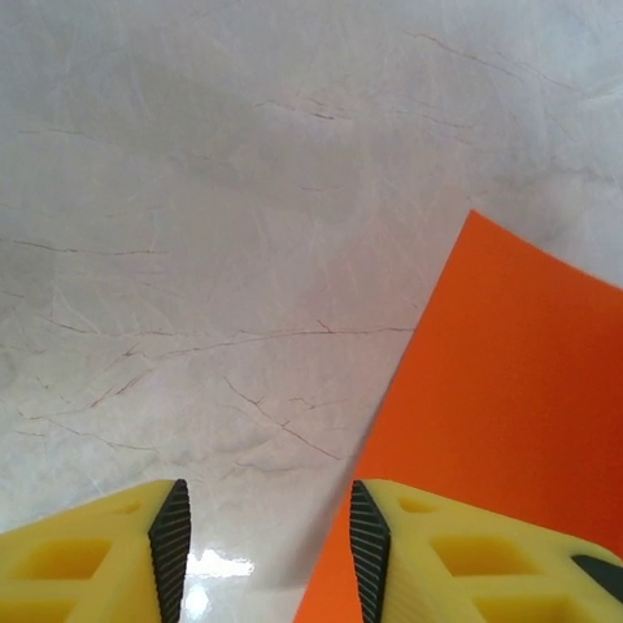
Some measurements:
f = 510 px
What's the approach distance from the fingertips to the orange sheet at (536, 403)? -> 127 mm
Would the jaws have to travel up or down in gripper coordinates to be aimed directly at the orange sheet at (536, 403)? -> Down
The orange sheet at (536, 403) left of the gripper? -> No
